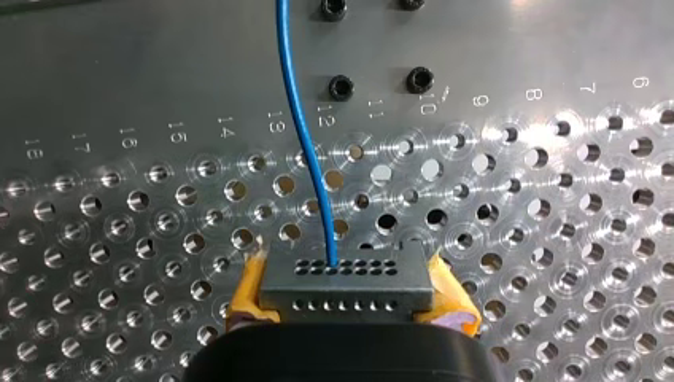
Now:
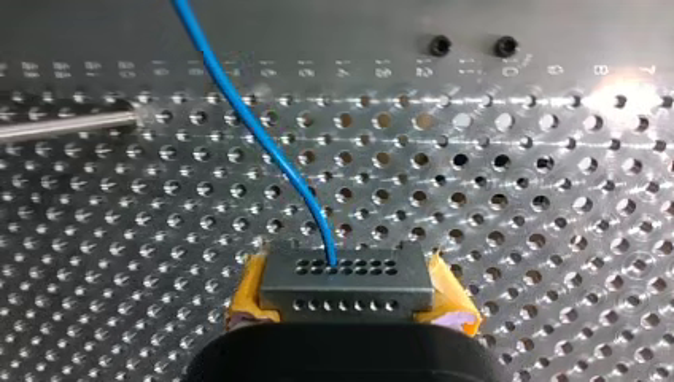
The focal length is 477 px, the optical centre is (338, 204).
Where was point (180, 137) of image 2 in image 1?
[27, 238]
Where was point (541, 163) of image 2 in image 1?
[483, 213]
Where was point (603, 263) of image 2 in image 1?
[577, 324]
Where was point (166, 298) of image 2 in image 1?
out of view
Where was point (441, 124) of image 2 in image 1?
[355, 182]
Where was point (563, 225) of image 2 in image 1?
[522, 284]
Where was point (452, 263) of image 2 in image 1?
hidden
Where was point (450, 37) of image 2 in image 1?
[349, 76]
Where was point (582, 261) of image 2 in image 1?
[553, 326]
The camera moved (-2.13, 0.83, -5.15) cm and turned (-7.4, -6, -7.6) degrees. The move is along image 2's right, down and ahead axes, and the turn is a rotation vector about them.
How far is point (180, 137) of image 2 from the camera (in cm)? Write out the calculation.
Match in image 1: (27, 238)
Lens distortion: small
Corrected for the turn = (27, 238) rotated by (7.4, 6, 7.6) degrees = (95, 140)
Shift in x = 95 - 180 = -85 px
Pixels from centre = 95 - 338 = -243 px
Depth = (focal length * move right - pixels from centre * move ahead) / shift = (477 * (-2.13) - (-243) * (-5.15)) / (-85) = (-1016.01 - 1251.45) / (-85) = -2267.46 / (-85) = 26.7 cm
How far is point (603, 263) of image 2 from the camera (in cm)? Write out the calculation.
Match in image 1: (577, 324)
Lens distortion: small
Corrected for the turn = (577, 324) rotated by (7.4, 6, 7.6) degrees = (620, 300)
Shift in y = 300 - 263 = 37 px
Pixels from centre = 300 - 204 = 96 px
Depth = (focal length * move down - pixels from centre * move ahead) / shift = (477 * 0.83 - 96 * (-5.15)) / 37 = (395.91 - (-494.4)) / 37 = 890.31 / 37 = 24.1 cm
